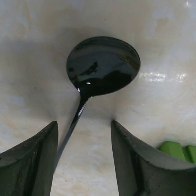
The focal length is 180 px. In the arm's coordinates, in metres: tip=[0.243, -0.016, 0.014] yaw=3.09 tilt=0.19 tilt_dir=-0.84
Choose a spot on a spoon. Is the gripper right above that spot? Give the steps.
Spoon: pixel (103, 65)
Spot straight below the gripper: (85, 122)
Error right in the image ≈ 0.012 m
Error up in the image ≈ 0.060 m
Image right, in the arm's axes = (cos(yaw), sin(yaw)) = (cos(3.09), sin(3.09)) = (-0.999, 0.052)
Image up, in the arm's axes = (-sin(yaw), cos(yaw)) = (-0.052, -0.999)
Move = error right * image right + error up * image up = 0.012 * (-0.999, 0.052) + 0.060 * (-0.052, -0.999) = (-0.015, -0.059) m
Target = tip + move = (0.243, -0.016) + (-0.015, -0.059) = (0.228, -0.075) m
Distance to move = sqrt((-0.015)^2 + (-0.059)^2) = 0.061 m
Lined up (within 0.02 m)? 0.061 >= 0.02, so no
